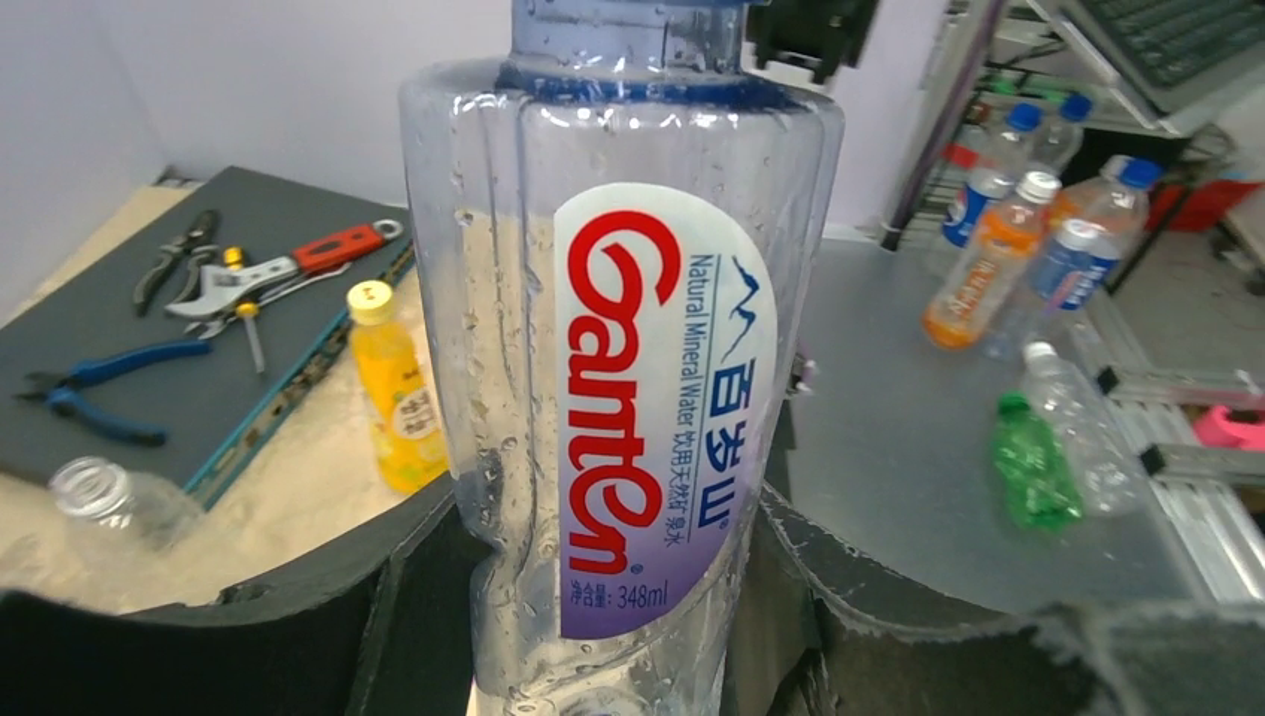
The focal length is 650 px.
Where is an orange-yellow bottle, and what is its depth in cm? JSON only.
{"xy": [1003, 246], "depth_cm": 66.4}
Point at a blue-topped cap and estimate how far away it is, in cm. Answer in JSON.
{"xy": [1025, 115], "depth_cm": 71.7}
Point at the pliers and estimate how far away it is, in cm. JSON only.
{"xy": [54, 387], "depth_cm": 57.3}
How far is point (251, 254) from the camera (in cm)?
72.9
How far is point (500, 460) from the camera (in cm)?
8.9
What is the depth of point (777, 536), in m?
0.095
